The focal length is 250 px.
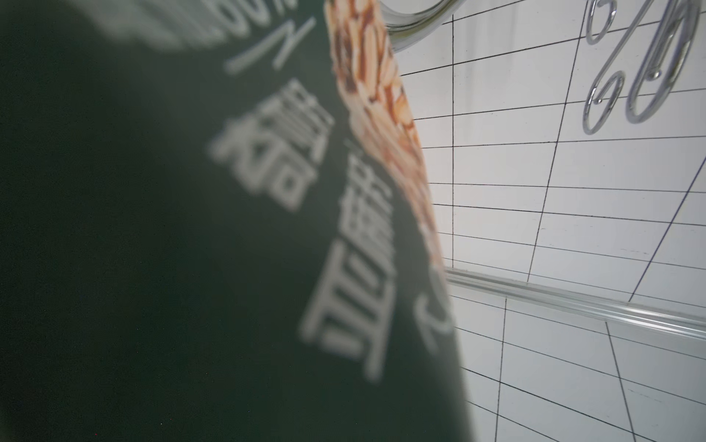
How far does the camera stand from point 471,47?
38.3cm

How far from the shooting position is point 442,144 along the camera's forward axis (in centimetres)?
48.3

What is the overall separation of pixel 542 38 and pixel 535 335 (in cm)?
50.8

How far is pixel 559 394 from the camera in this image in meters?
0.44

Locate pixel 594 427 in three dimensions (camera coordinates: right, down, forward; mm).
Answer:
(413, 316, 405)

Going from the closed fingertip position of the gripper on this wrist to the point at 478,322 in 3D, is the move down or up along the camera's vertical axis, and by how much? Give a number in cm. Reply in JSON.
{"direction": "down", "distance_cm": 16.5}

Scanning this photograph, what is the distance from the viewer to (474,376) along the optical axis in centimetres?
49.6

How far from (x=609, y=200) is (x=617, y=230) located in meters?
0.06

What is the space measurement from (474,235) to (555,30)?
0.35 m

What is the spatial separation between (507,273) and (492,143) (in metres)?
0.30

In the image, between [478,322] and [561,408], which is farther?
[478,322]

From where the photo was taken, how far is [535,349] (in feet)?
1.65

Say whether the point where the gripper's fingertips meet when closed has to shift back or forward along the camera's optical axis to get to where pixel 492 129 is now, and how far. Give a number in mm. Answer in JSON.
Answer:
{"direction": "forward", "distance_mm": 335}

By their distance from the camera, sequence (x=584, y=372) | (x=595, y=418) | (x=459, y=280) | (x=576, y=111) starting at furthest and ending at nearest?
(x=459, y=280) → (x=584, y=372) → (x=595, y=418) → (x=576, y=111)

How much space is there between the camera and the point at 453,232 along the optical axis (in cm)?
58.2

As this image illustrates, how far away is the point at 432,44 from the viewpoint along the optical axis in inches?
15.88

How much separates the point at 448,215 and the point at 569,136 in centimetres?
23.9

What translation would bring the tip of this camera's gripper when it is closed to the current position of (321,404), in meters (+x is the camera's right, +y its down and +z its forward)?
(-0.005, -0.017, -0.047)

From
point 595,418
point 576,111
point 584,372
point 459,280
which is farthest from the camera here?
point 459,280

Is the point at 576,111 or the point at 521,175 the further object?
the point at 521,175

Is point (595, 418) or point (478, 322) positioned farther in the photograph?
point (478, 322)

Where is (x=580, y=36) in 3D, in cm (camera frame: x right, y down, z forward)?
(31.4, -22.8, 32.7)

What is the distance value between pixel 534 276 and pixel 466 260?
0.13 meters

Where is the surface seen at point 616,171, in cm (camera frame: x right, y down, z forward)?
(41.4, -7.1, 37.4)

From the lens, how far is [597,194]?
39.9cm

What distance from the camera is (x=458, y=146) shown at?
47.3 centimetres

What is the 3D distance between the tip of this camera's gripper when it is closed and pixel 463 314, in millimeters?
588
